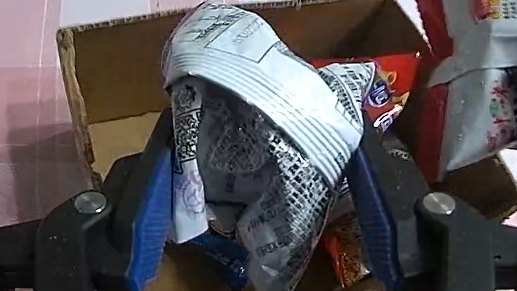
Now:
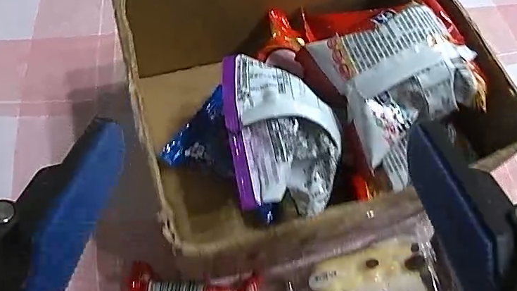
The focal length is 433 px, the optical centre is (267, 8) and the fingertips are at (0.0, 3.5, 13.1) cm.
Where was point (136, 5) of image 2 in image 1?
[85, 54]
